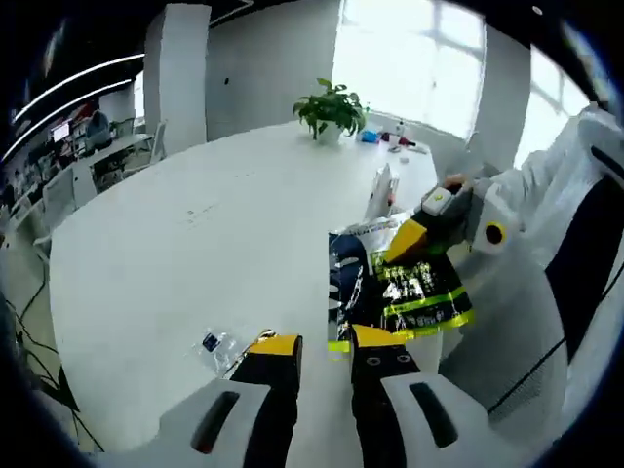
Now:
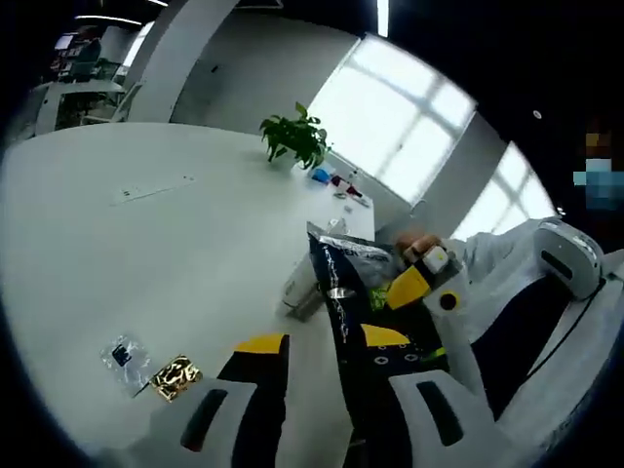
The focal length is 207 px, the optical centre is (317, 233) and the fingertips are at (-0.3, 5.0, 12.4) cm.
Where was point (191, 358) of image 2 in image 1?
[276, 330]
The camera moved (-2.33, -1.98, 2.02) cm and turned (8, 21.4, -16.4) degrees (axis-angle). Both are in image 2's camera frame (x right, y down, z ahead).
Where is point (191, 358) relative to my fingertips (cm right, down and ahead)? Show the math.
Same point in image 1: (276, 330)
Lens distortion: too large to triangulate
Estimated depth ~ 18.2 cm
Right of the camera ~ -15.2 cm
Down from the camera ~ 15.1 cm
Offset = (right, down, depth) - fingertips = (-15.2, 15.1, 18.2) - (-0.3, 5.0, 12.4) = (-14.9, 10.1, 5.8) cm
Would closing now pinch that exact spot? no
